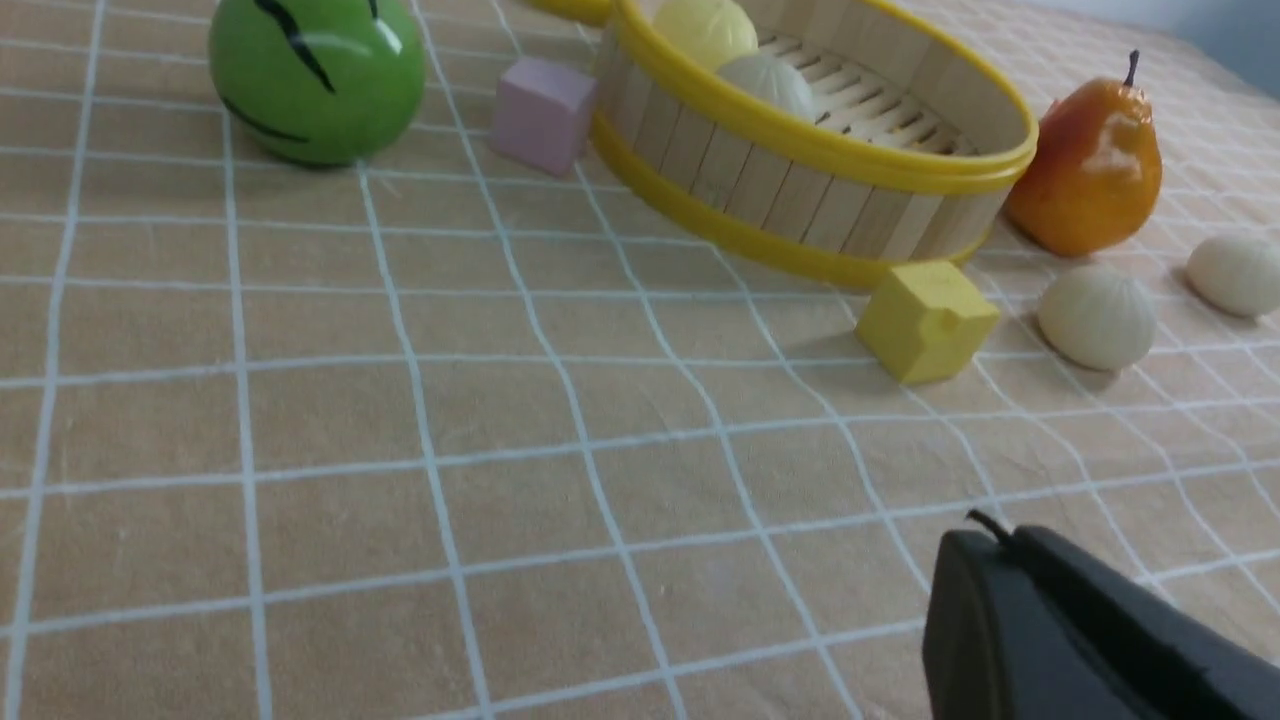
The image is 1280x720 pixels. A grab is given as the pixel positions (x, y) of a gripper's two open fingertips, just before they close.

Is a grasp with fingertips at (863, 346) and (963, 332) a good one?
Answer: Yes

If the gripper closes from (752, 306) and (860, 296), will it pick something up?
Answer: No

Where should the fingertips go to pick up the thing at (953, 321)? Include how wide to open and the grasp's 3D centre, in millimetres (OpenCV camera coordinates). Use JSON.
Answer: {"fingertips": [[868, 368], [987, 345]], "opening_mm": 70, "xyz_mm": [114, -6, 361]}

